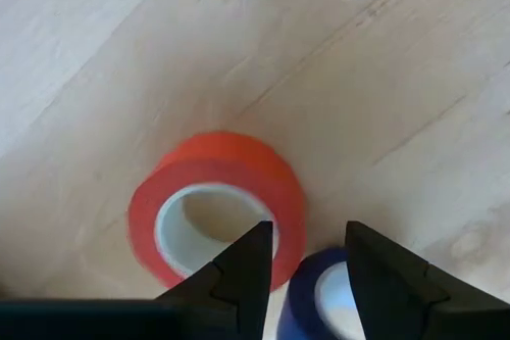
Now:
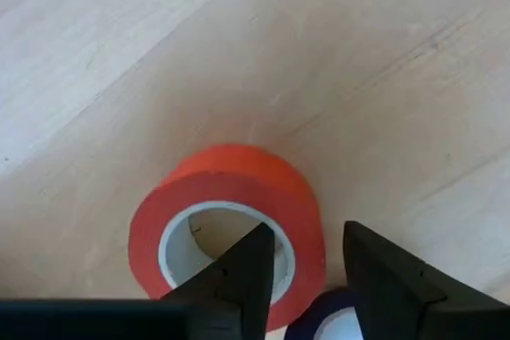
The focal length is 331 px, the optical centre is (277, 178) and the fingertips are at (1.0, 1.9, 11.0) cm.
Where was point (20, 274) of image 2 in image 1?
[18, 255]
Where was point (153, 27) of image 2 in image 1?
[108, 15]
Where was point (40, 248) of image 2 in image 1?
[33, 231]
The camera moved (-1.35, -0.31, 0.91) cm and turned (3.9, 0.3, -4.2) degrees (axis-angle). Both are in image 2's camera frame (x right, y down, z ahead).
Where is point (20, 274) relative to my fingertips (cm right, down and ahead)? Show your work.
Same point in image 1: (18, 255)
Lens distortion: small, but the point shifts too little to triangulate reliably
Depth by eye ≈ 13.0 cm
Right of the camera = (x − centre x) × depth ÷ focal length = (20 − 277) × 13.0 ÷ 331 = -10.1 cm
Down from the camera = (y − centre y) × depth ÷ focal length = (274 − 178) × 13.0 ÷ 331 = 3.8 cm
Offset = (right, down, depth) − fingertips = (-10.1, 3.8, 13.0) − (1.0, 1.9, 11.0) = (-11.1, 1.9, 2.0) cm
Between the fingers? no
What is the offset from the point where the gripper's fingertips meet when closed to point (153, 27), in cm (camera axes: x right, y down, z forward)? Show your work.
Same point in image 1: (108, 15)
Lens distortion: small
Without the rotation = (108, 15) rotated by (-3.9, -0.3, 4.2) degrees = (122, 30)
Parallax in x = 122 − 153 = -31 px
Pixels from centre = 122 − 277 = -155 px
Depth = (focal length × move right − pixels from centre × move ahead) ÷ parallax = (331 × (-1.35) − (-155) × 0.91) ÷ (-31) = (-446.85 − (-141.05)) ÷ (-31) = -305.8 ÷ (-31) = 9.9 cm
Right of the camera = (x − centre x) × depth ÷ focal length = (153 − 277) × 9.9 ÷ 331 = -3.7 cm
Down from the camera = (y − centre y) × depth ÷ focal length = (27 − 178) × 9.9 ÷ 331 = -4.5 cm
Offset = (right, down, depth) − fingertips = (-3.7, -4.5, 9.9) − (1.0, 1.9, 11.0) = (-4.7, -6.4, -1.1) cm
Between the fingers? no
